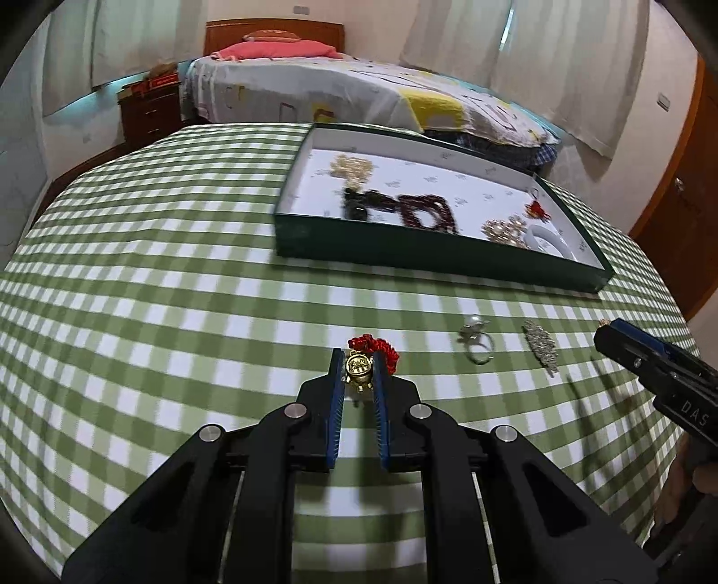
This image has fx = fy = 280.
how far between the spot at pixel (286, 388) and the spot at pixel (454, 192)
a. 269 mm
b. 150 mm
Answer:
a
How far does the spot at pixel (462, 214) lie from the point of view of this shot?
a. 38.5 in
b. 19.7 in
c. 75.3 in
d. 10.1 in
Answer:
d
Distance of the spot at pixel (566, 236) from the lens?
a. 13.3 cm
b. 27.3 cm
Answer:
b
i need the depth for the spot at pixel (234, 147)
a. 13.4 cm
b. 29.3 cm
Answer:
b
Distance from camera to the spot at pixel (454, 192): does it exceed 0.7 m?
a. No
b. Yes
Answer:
a
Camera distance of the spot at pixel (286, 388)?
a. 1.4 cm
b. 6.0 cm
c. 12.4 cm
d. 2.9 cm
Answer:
c
